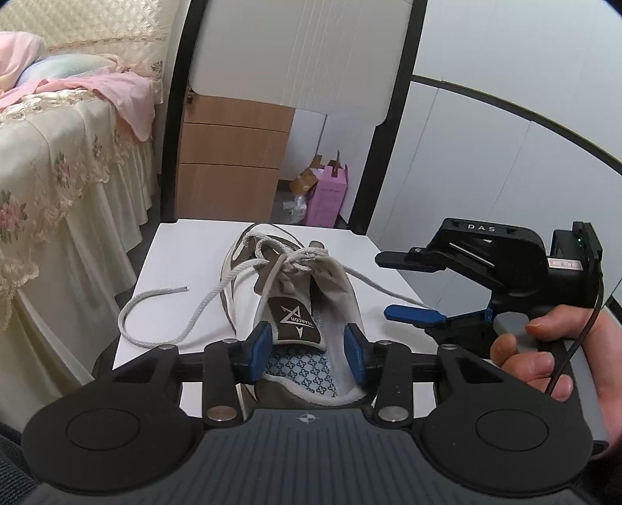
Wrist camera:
the depth at the spot at (x=221, y=443)?
About 1.9 in.

the depth at the spot at (x=327, y=223)?
About 51.5 in.

the depth at the spot at (x=526, y=90)?
About 17.9 in.

the depth at the spot at (x=200, y=137)?
About 34.6 in.

